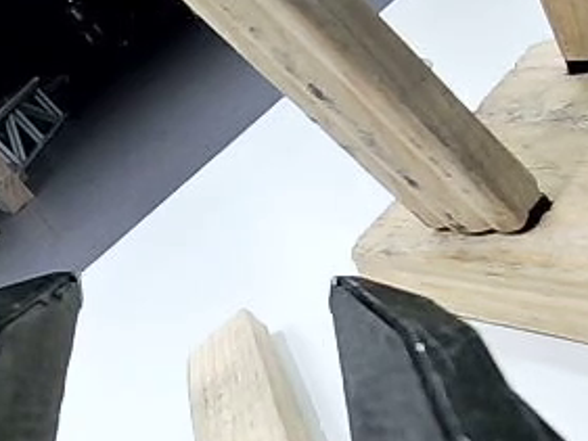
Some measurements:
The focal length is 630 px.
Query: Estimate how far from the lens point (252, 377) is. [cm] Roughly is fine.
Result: I'd say 22 centimeters.
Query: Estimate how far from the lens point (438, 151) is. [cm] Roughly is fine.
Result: I'd say 19 centimeters.
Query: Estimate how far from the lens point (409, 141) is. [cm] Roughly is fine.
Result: I'd say 19 centimeters.
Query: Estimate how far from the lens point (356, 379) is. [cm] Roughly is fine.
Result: I'd say 9 centimeters.
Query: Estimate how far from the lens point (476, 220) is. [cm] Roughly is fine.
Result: I'd say 20 centimeters.
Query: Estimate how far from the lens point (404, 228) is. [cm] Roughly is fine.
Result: I'd say 24 centimeters.
